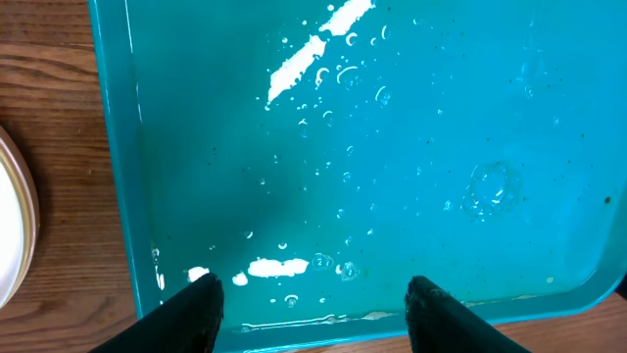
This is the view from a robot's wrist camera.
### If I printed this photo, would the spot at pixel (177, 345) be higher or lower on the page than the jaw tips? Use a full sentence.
The spot at pixel (177, 345) is lower in the photo.

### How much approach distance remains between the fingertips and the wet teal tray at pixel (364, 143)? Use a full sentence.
The along-axis distance from the fingertips to the wet teal tray works out to 136 millimetres.

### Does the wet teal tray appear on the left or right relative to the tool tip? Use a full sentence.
The wet teal tray lies to the gripper's right.

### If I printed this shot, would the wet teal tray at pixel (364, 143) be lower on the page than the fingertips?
No.

